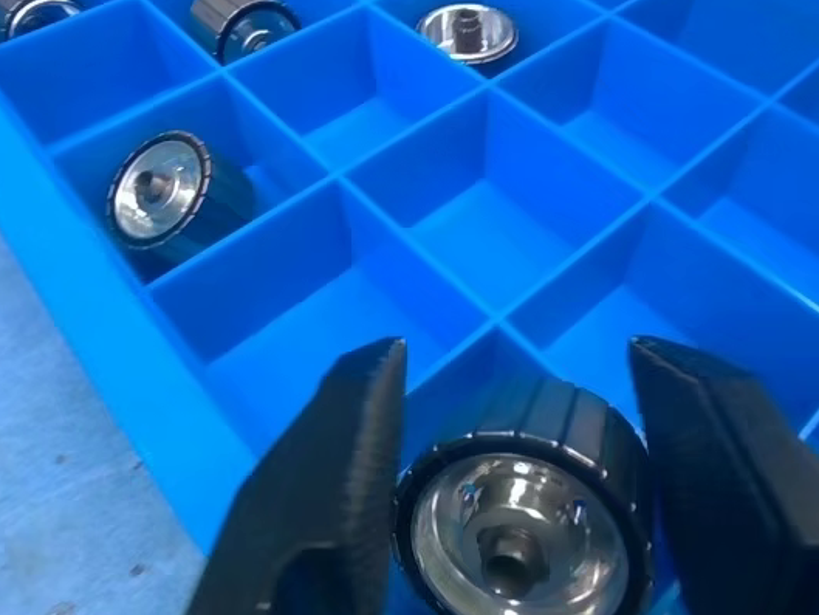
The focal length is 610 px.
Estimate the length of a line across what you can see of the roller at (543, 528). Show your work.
Real span ≈ 3.9 cm
Endpoints: (435, 612), (643, 453)
Span in pixels = √((643 - 435)² + (612 - 453)²) = 262 px
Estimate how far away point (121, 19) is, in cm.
19.7
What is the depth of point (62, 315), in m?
0.114
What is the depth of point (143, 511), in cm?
14.5
